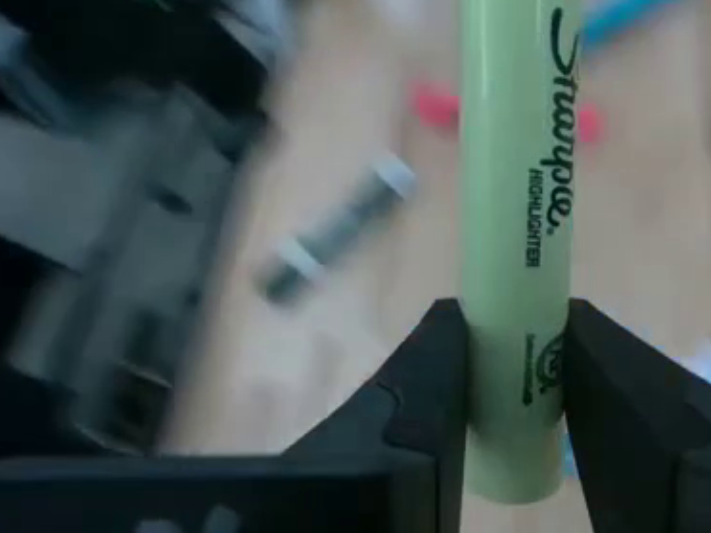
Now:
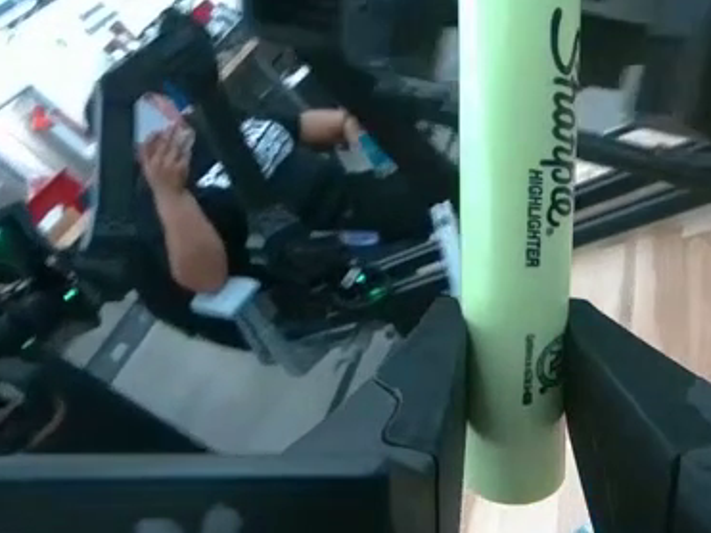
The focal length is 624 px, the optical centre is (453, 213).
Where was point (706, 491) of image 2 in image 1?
on the gripper
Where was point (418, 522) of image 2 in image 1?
on the gripper
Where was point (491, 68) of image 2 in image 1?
moved
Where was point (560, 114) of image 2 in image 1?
moved
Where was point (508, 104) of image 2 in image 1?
moved
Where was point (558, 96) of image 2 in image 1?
moved
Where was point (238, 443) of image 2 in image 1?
[26, 231]
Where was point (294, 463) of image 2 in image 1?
on the gripper
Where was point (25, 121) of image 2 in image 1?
out of view
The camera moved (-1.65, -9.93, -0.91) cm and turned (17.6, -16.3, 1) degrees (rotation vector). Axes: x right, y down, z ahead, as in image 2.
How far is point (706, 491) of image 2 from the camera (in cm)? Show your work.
Same point in image 1: it moves with the camera, so can't triangulate
Depth: about 5.4 cm
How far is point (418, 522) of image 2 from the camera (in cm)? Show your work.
Same point in image 1: it moves with the camera, so can't triangulate
Depth: about 5.1 cm
